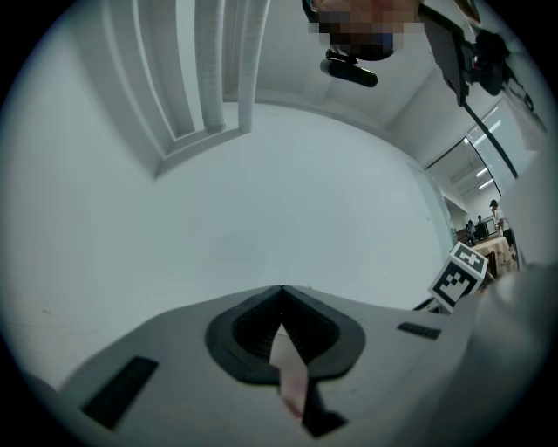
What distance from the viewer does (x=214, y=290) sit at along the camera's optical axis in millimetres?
449

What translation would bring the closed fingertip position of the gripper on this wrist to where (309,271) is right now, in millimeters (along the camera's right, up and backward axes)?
(121, -161, -432)

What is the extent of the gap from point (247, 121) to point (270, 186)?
20.05 inches

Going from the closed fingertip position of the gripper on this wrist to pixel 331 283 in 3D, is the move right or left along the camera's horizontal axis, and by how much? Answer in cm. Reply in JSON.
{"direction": "right", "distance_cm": 22.7}

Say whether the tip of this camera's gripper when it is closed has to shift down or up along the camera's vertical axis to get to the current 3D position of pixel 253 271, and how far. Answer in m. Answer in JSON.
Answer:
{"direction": "down", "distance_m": 0.146}

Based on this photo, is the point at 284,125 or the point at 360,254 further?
the point at 284,125

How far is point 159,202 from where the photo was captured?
0.53m

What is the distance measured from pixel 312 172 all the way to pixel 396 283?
2.778 feet

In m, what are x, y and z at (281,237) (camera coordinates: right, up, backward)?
(0.008, -0.072, -0.575)

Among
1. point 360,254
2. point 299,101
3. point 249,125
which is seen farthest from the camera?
point 299,101

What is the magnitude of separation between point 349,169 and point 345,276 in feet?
2.32

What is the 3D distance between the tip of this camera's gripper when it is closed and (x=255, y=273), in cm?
43.5

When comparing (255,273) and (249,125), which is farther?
(249,125)

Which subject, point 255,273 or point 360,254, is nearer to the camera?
point 255,273

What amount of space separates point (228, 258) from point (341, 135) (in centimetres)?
131.0

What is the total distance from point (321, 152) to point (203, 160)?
2.528 ft

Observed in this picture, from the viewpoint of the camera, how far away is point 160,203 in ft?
1.73

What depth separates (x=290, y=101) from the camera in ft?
4.27

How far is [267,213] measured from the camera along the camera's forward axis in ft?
1.99

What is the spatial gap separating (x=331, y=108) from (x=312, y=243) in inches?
75.83

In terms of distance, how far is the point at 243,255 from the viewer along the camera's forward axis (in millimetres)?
521

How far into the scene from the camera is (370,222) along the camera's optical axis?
698 mm

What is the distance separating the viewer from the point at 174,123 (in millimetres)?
631

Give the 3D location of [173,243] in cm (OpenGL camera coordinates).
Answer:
(-46.4, -9.4, -47.9)

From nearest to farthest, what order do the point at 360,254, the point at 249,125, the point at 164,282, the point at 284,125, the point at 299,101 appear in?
the point at 164,282 → the point at 360,254 → the point at 249,125 → the point at 284,125 → the point at 299,101

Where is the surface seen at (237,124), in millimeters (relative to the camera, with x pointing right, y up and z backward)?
(-313, 729, -828)

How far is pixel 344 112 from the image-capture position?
1.41m
